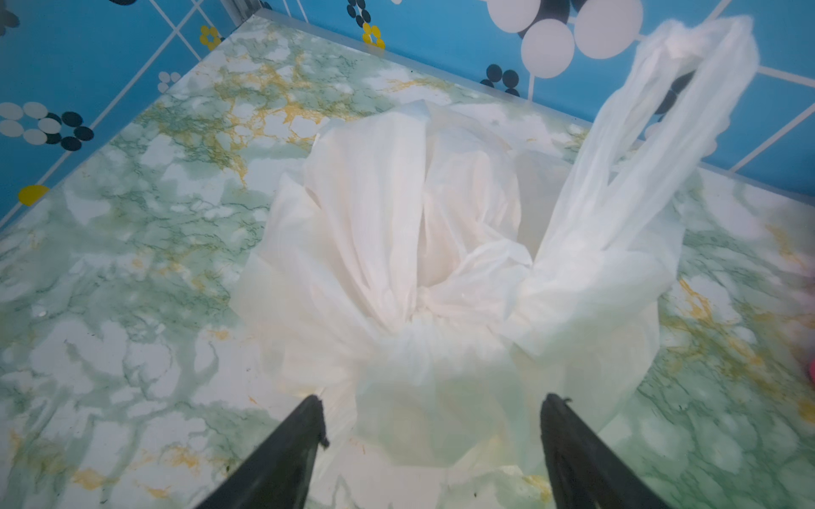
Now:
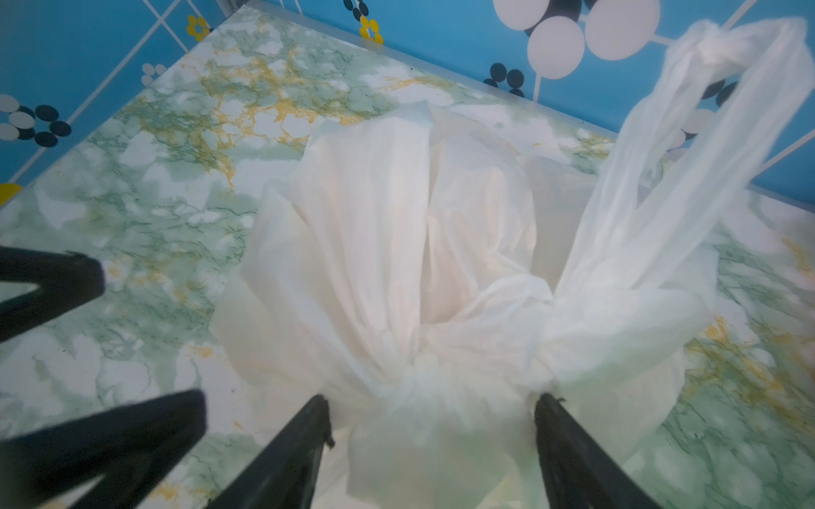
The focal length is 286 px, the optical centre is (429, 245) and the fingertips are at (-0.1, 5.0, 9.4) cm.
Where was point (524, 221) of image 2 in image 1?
[508, 198]
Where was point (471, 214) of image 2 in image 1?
[460, 190]
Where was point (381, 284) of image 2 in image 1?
[383, 252]
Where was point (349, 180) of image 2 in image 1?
[354, 164]
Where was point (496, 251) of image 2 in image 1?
[482, 223]
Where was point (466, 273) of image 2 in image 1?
[456, 241]
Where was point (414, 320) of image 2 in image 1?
[412, 282]
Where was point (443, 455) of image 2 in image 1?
[437, 396]
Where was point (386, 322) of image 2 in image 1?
[387, 283]
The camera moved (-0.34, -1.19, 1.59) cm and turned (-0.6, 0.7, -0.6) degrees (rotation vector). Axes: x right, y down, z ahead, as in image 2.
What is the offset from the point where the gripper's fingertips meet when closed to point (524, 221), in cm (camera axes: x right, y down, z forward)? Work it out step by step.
In image 1: (508, 198)
Lens distortion: small
Without the rotation = (508, 198) rotated by (0.6, -0.7, 0.6) degrees = (505, 196)
Disparity in y = 196 − 221 = -25 px
Pixels from centre = 196 − 245 = -49 px
Depth = (focal length × move down − pixels from centre × move ahead) ÷ disparity = (286 × (-1.19) − (-49) × 1.59) ÷ (-25) = (-340.34 − (-77.91)) ÷ (-25) = -262.43 ÷ (-25) = 10.5 cm
Right of the camera = (x − centre x) × depth ÷ focal length = (524 − 429) × 10.5 ÷ 286 = 3.5 cm
Down from the camera = (y − centre y) × depth ÷ focal length = (221 − 245) × 10.5 ÷ 286 = -0.9 cm
From the fingertips = (right, down, depth) − fingertips = (3.5, -0.9, 10.5) − (-0.1, 5.0, 9.4) = (3.6, -5.9, 1.1) cm
Between the fingers? no
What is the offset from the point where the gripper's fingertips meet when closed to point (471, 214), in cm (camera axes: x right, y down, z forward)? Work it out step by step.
In image 1: (460, 190)
Lens distortion: small
Without the rotation = (460, 190) rotated by (0.6, -0.7, 0.6) degrees = (457, 187)
Disparity in y = 187 − 214 = -27 px
Pixels from centre = 187 − 245 = -58 px
Depth = (focal length × move down − pixels from centre × move ahead) ÷ disparity = (286 × (-1.19) − (-58) × 1.59) ÷ (-27) = (-340.34 − (-92.22)) ÷ (-27) = -248.12 ÷ (-27) = 9.2 cm
Right of the camera = (x − centre x) × depth ÷ focal length = (471 − 429) × 9.2 ÷ 286 = 1.4 cm
Down from the camera = (y − centre y) × depth ÷ focal length = (214 − 245) × 9.2 ÷ 286 = -1.0 cm
From the fingertips = (right, down, depth) − fingertips = (1.4, -1.0, 9.2) − (-0.1, 5.0, 9.4) = (1.5, -6.0, -0.2) cm
Between the fingers? no
